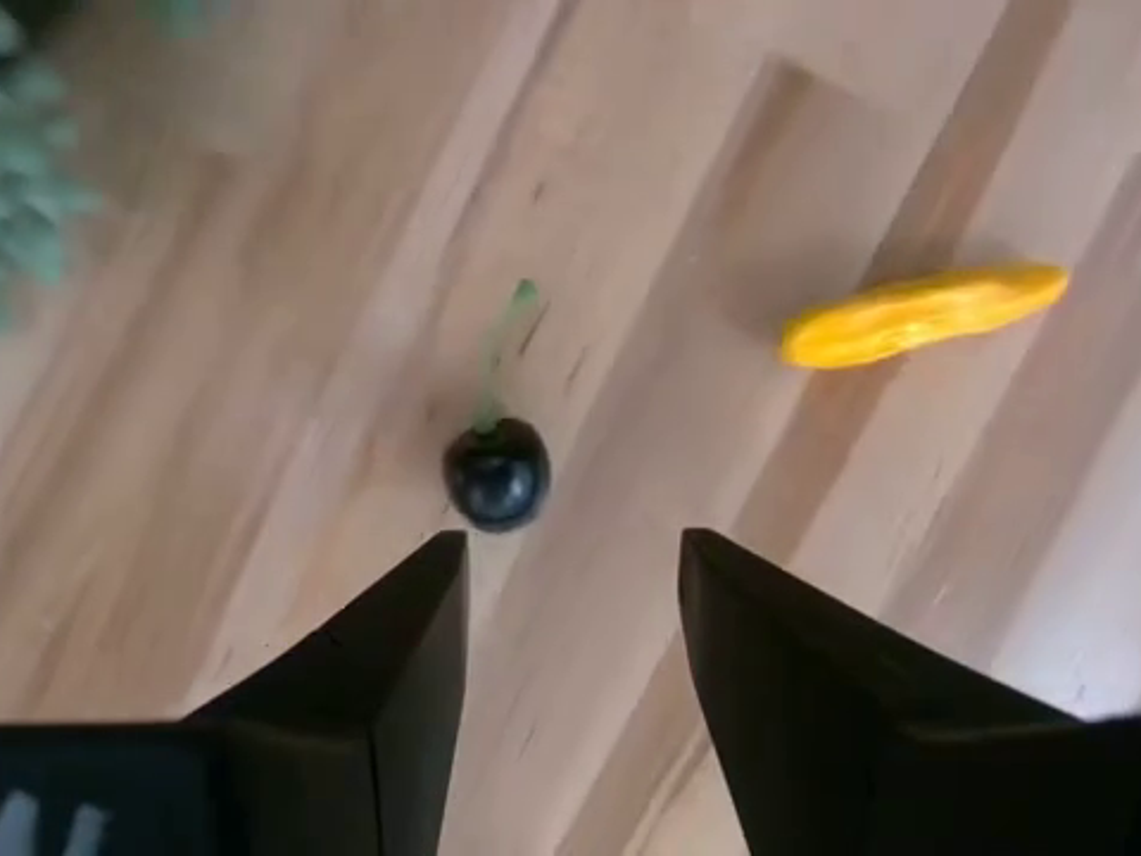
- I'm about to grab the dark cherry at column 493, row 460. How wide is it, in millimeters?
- About 23 millimeters.
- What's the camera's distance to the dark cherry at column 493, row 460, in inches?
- About 6.4 inches.
